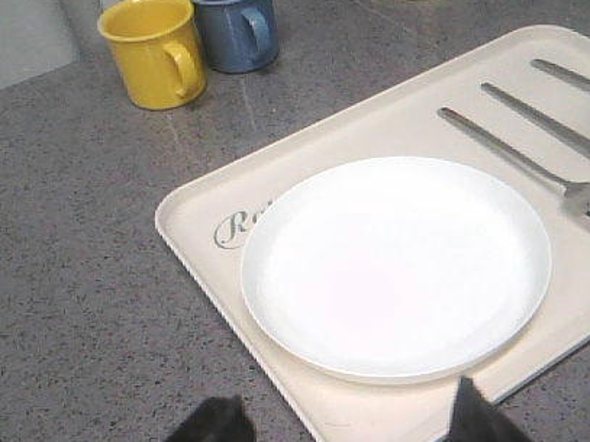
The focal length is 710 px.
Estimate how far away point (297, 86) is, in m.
0.600
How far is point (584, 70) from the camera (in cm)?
56.7
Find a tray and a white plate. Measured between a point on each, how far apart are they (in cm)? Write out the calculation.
Tray: at (368, 426), depth ≈ 36.4 cm
White plate: at (392, 270), depth ≈ 43.3 cm
Difference in the image plane ≈ 8.3 cm
Depth difference = 43.3 - 36.4 = 6.9 cm
Straight-line distance = √(difference in the image plane² + depth difference²) = √(8.3² + 6.9²) = 10.8 cm
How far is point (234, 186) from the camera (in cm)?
51.1
